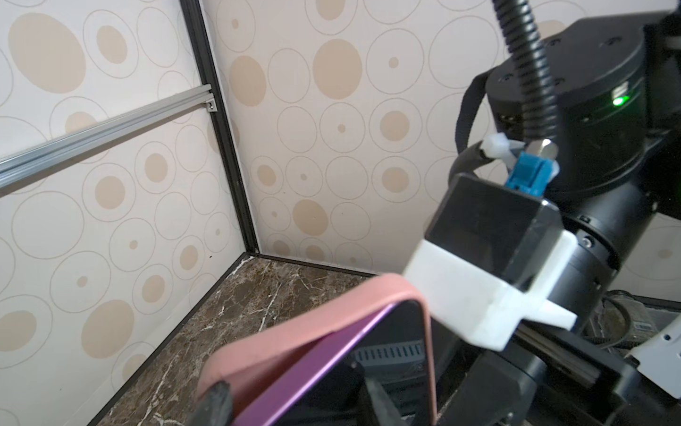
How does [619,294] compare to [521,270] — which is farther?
[619,294]

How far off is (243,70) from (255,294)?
0.499 m

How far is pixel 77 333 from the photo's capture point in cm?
50.4

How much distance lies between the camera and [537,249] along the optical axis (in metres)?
0.104

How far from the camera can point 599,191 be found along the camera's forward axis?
179mm

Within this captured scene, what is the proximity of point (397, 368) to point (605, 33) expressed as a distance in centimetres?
17.5

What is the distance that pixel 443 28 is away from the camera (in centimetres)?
56.7

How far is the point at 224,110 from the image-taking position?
0.773 meters

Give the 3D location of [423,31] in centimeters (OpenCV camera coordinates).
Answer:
(13.8, -29.2, 57.8)

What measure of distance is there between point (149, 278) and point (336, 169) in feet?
1.574

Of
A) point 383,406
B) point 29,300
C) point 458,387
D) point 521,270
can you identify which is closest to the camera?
point 383,406

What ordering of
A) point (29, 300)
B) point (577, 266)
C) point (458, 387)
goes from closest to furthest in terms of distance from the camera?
point (458, 387), point (577, 266), point (29, 300)

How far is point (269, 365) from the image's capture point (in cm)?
8.3

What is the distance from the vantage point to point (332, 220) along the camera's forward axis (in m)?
0.828

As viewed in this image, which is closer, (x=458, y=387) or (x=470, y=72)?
(x=458, y=387)

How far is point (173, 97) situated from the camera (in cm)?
63.0

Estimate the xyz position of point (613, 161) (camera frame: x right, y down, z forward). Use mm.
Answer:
(126, -23, 170)

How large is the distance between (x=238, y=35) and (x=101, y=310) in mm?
604

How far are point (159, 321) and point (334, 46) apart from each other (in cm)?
67.3

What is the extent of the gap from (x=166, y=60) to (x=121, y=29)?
0.337 feet

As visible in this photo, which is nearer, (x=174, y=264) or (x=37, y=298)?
(x=37, y=298)

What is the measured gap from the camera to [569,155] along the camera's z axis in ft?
0.550

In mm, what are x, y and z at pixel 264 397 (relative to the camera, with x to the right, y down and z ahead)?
(-20, 45, 79)
